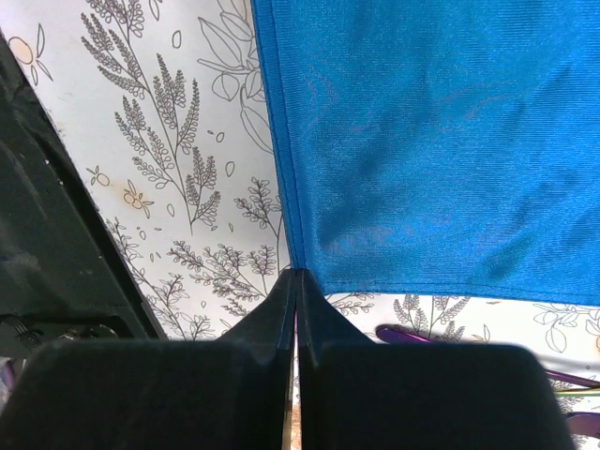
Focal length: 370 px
Relative to the camera, the spot at <185, 294> sits at a depth of 196 mm.
The spot at <16, 326> has a depth from the camera of 234 mm.
Between the spot at <485, 327> and the spot at <543, 230>, the one lying at greater depth is the spot at <485, 327>.
Looking at the spot at <274, 261> and the spot at <165, 134>, the one further back is the spot at <274, 261>.
